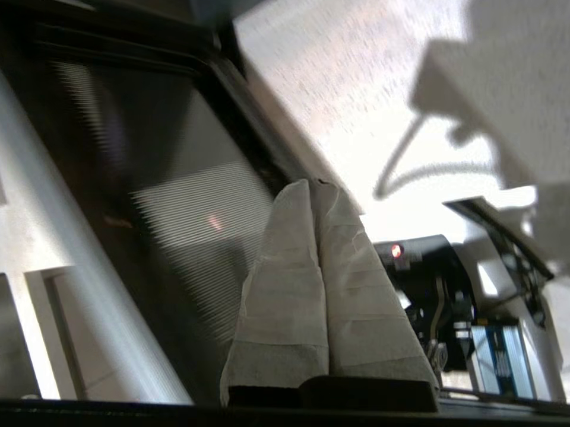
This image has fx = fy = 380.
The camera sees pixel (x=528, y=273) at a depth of 894 mm.
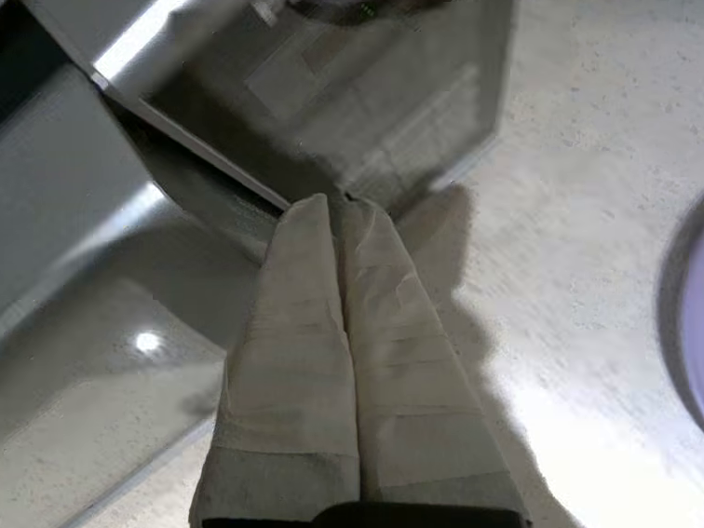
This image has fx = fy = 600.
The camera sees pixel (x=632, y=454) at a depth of 346 mm.
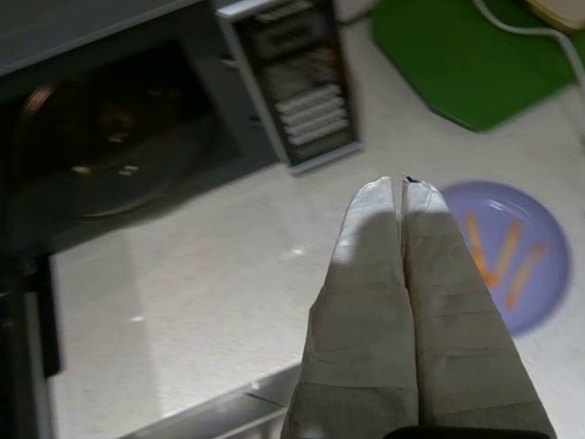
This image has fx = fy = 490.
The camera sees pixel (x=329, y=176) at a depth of 656 mm.
